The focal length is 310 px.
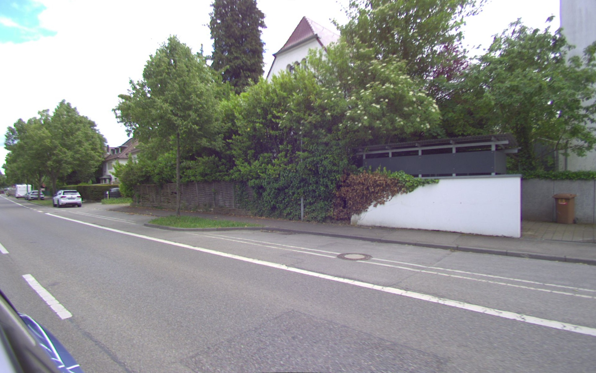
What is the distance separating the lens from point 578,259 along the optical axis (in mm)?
6138

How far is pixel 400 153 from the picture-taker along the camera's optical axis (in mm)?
11815

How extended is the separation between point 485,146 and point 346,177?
4.54 meters

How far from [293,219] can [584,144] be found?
10.9m

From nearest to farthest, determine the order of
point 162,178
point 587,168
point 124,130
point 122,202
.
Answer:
point 587,168
point 162,178
point 124,130
point 122,202

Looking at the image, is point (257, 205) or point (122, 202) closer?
point (257, 205)

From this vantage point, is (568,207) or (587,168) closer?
(568,207)

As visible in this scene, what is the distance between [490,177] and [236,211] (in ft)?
37.1

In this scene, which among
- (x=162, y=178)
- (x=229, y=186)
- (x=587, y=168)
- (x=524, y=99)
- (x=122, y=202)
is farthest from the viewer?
(x=122, y=202)

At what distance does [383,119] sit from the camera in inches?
417

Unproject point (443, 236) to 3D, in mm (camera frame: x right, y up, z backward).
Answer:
(4302, -1407, -8860)

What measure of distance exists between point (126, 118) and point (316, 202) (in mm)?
16979

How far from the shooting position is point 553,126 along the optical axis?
9653 millimetres

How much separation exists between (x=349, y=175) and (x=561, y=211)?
690cm

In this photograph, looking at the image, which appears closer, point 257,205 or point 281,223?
point 281,223

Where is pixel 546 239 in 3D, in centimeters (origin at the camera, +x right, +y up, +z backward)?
(633, -131, -776)

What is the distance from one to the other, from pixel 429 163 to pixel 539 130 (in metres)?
4.62

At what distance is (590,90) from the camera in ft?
26.3

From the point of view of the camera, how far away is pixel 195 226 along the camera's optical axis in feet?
40.1

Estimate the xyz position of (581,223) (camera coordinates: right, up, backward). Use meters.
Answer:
(8.90, -1.13, -9.57)

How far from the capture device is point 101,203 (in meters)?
34.6

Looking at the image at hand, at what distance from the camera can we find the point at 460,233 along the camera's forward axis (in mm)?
8907

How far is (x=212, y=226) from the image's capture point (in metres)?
12.0
